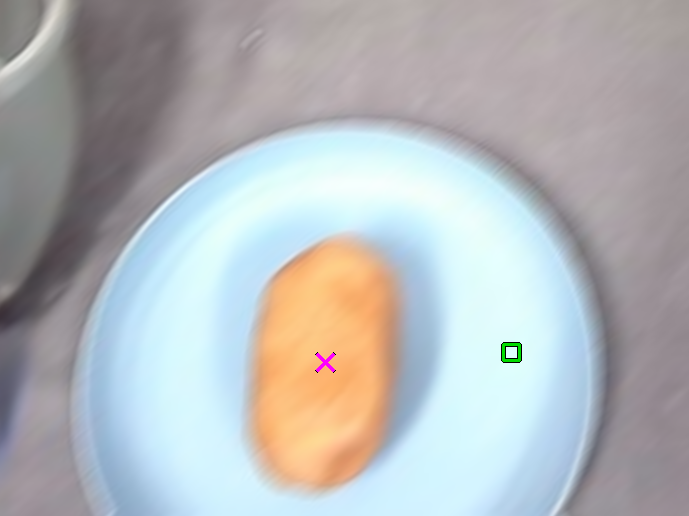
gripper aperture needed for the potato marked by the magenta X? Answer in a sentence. Measured across, the potato marked by the magenta X comes to 51mm.
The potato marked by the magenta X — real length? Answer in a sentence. The length of the potato marked by the magenta X is about 89mm.
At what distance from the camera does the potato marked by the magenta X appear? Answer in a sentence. In this image, the depth of the potato marked by the magenta X is roughly 359mm.
